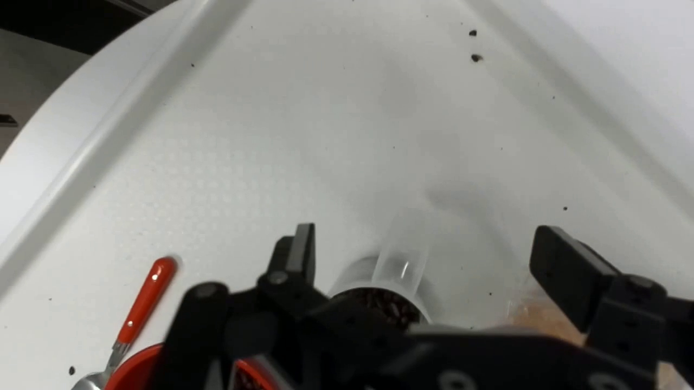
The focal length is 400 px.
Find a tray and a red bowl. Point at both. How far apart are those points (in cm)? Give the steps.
Tray: at (312, 110), depth ≈ 31.5 cm
Red bowl: at (126, 374), depth ≈ 29.5 cm
Gap in the image plane ≈ 24.2 cm
Depth gap = 31.5 − 29.5 = 2.0 cm
Straight-line distance = √(gap in the image plane² + depth gap²) = √(24.2² + 2.0²) = 24.3 cm
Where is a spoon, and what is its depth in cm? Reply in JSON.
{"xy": [162, 271], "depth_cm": 33.7}
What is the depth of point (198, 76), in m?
0.32
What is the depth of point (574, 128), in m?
0.29
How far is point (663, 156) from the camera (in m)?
0.28
